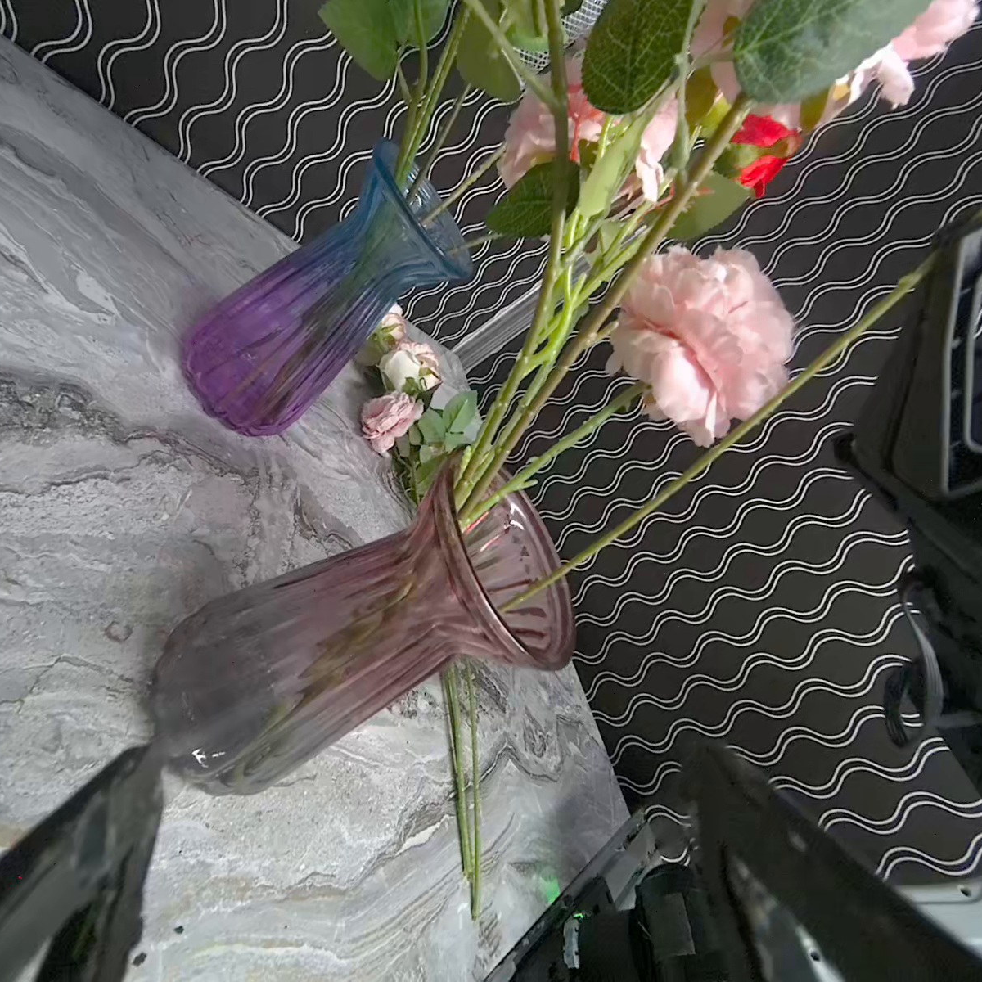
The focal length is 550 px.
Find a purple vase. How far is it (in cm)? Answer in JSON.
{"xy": [302, 652], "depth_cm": 25.4}
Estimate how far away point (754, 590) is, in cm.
69.3
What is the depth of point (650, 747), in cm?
72.6
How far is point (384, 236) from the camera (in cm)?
34.8
